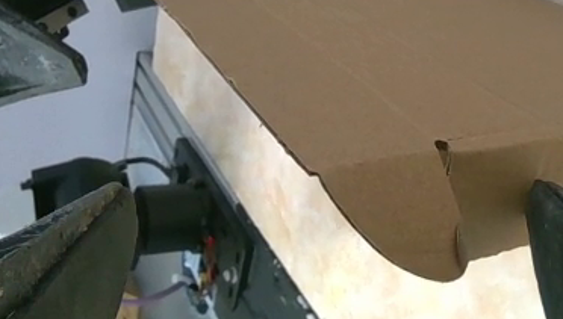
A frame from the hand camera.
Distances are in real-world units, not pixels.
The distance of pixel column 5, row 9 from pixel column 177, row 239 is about 37.6cm.
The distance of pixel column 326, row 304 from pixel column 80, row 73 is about 26.1cm.
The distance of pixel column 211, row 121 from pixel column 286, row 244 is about 18.3cm.
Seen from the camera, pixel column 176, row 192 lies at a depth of 61.0cm.
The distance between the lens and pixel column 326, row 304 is 44.6cm.
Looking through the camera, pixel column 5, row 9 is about 24.5cm away.
